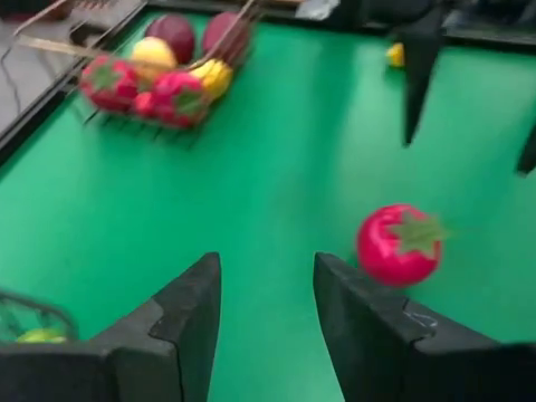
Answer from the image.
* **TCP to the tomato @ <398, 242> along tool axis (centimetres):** 16
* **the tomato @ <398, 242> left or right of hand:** right
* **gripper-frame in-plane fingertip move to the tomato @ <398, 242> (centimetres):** 12 right and 7 down
